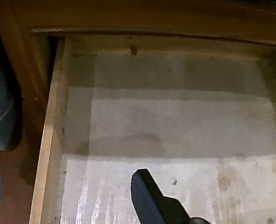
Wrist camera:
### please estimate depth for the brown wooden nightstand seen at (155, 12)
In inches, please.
I'd say 7.9 inches.

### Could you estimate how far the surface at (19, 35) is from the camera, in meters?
Looks like 0.209 meters.

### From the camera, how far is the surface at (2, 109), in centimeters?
I'd say 28.6 centimeters.

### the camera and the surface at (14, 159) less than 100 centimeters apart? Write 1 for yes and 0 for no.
1

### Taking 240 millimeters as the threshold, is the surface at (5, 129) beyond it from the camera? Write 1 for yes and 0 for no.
1

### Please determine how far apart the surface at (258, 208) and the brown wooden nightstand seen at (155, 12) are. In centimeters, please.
My estimate is 25.7 centimeters.

